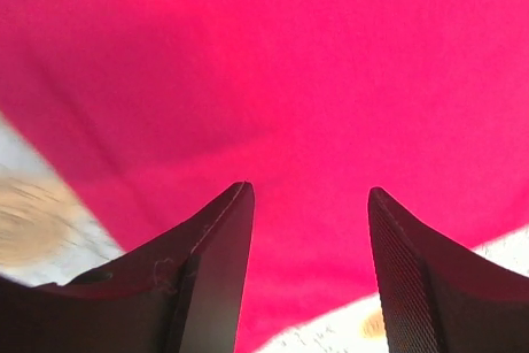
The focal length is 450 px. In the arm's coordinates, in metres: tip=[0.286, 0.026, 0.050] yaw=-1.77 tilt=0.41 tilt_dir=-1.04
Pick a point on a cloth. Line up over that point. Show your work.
Cloth: pixel (424, 29)
Spot straight below the gripper: (279, 134)
Gap right in the image ≈ 0.058 m
Gap up in the image ≈ 0.037 m
Image right, in the arm's axes = (cos(yaw), sin(yaw)) = (cos(-1.77), sin(-1.77)) = (-0.198, -0.980)
Image up, in the arm's axes = (-sin(yaw), cos(yaw)) = (0.980, -0.198)
Move = gap right × image right + gap up × image up = 0.058 × (-0.198, -0.980) + 0.037 × (0.980, -0.198) = (0.025, -0.064) m
New position = tip + move = (0.286, 0.026) + (0.025, -0.064) = (0.311, -0.038) m
Length of the move = √(0.025² + (-0.064)²) = 0.069 m
Lined up before moving (within 0.02 m)? 0.069 ≥ 0.02, so no
